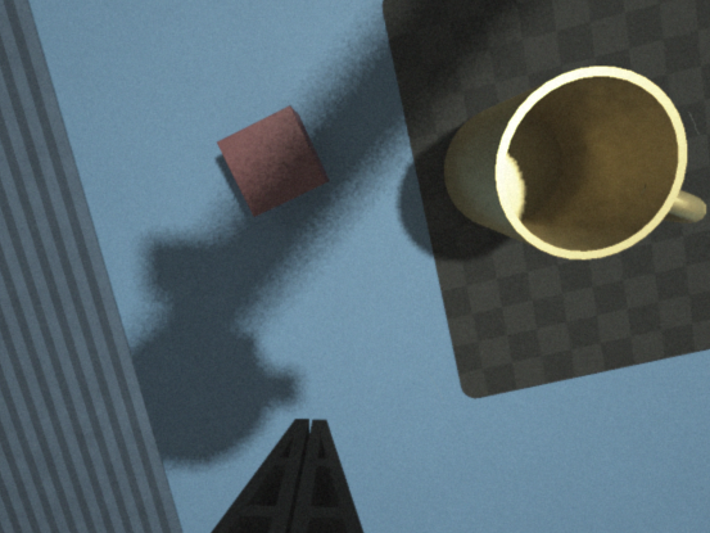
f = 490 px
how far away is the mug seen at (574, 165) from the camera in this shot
Approximately 0.272 m
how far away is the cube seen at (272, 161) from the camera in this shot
Approximately 0.249 m
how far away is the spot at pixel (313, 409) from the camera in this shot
Approximately 0.320 m
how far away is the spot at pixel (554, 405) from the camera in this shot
Approximately 0.321 m
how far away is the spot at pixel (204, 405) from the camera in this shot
Approximately 0.319 m
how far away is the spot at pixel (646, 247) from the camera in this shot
Approximately 0.301 m
